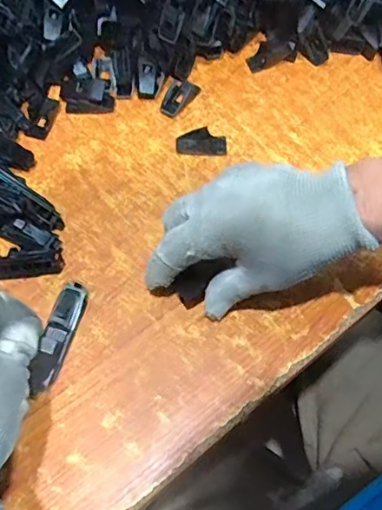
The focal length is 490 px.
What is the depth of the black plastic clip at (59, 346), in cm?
32.9
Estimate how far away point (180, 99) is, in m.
0.419
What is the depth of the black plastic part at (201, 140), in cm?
40.1
